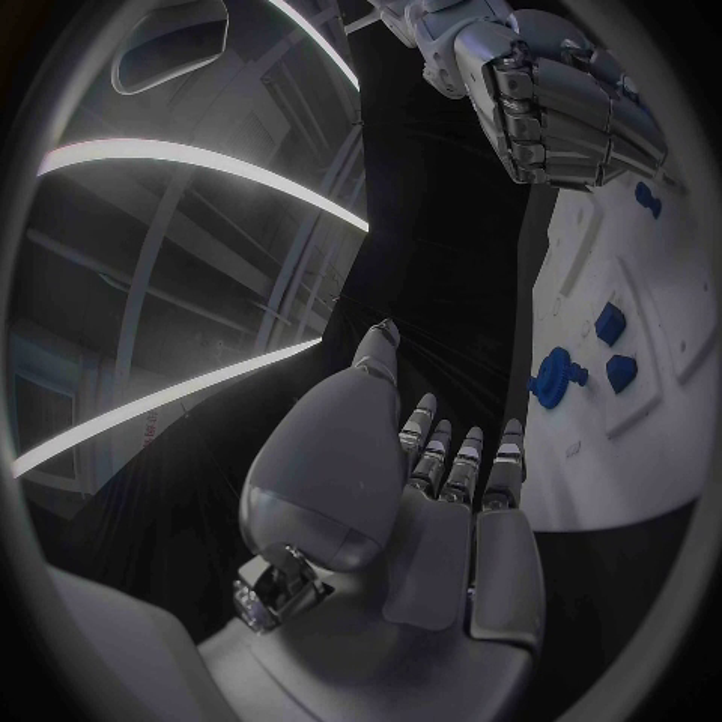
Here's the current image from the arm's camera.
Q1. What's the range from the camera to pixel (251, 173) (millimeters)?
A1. 1259

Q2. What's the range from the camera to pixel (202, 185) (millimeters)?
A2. 1503

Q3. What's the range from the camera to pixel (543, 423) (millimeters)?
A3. 161

